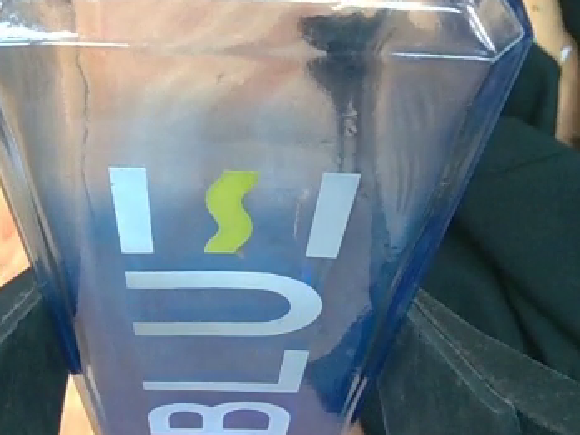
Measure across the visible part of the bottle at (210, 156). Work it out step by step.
Actual span ≈ 6.2 cm
Opposite edges: (20, 229), (528, 37)
Span in pixels = √((528 - 20)² + (229 - 37)²) = 543 px
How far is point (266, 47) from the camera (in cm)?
6.7
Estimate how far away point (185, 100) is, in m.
0.072
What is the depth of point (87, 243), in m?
0.090
